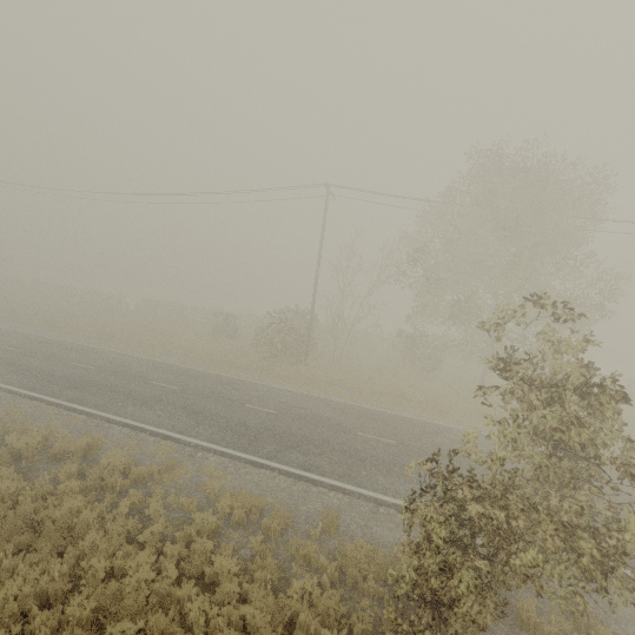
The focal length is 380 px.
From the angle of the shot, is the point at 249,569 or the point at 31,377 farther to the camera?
the point at 31,377

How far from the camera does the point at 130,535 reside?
893 cm

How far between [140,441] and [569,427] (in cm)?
1230

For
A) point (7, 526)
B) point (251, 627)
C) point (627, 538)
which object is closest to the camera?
point (627, 538)

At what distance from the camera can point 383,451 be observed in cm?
1372

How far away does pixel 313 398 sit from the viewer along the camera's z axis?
61.1 feet

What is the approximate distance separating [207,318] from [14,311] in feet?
50.3

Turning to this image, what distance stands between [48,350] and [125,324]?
411 inches

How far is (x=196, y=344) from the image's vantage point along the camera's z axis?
27.1 meters

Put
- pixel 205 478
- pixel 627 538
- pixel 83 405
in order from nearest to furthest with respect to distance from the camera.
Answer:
pixel 627 538 → pixel 205 478 → pixel 83 405

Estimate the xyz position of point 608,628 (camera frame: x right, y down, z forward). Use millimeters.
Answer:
(5773, 6155, 7863)

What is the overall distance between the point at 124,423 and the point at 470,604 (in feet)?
40.0

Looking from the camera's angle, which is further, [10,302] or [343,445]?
[10,302]

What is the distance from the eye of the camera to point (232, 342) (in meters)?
28.3

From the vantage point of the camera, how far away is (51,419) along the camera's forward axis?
13.6 metres

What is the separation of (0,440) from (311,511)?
9.69 meters

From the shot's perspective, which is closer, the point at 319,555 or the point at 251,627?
the point at 251,627

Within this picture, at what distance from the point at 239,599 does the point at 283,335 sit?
16994 millimetres

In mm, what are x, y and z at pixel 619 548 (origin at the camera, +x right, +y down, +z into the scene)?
(4837, 3692, 6281)

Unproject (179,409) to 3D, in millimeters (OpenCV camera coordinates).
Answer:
(-5519, 3661, 15325)

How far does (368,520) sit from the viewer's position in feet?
33.7

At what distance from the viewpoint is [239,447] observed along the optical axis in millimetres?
12992

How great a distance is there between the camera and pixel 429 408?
19499 millimetres
